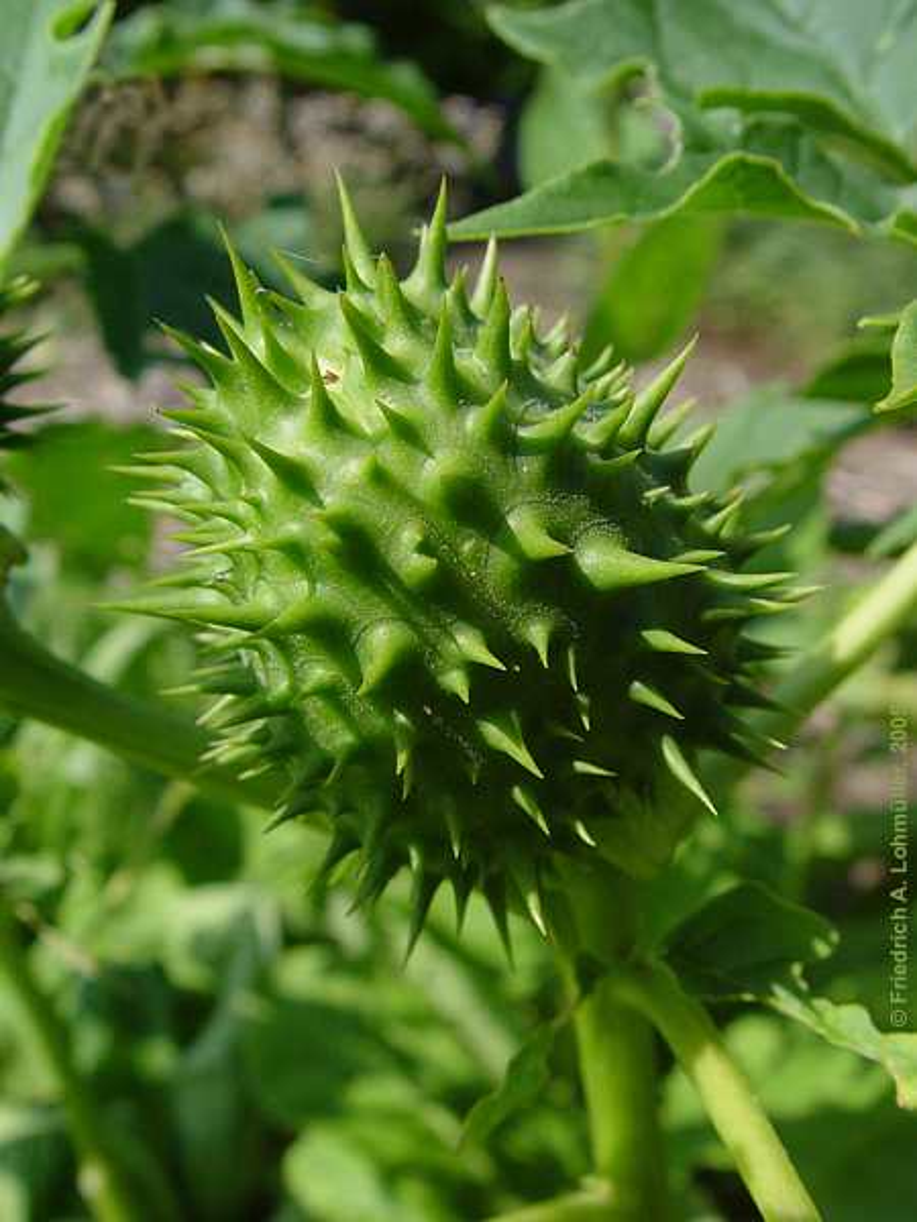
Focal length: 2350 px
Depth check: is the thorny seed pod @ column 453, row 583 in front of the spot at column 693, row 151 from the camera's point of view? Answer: yes
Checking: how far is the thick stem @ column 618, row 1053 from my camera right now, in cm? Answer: 17.3 cm, roughly.
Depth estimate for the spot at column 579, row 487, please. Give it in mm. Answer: It's about 154 mm away.
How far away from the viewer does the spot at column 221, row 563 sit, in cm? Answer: About 15.8 cm from the camera.
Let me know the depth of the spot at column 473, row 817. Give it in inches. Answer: About 6.1 in from the camera.
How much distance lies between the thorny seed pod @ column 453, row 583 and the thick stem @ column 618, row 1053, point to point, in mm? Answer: Best guess: 42 mm.
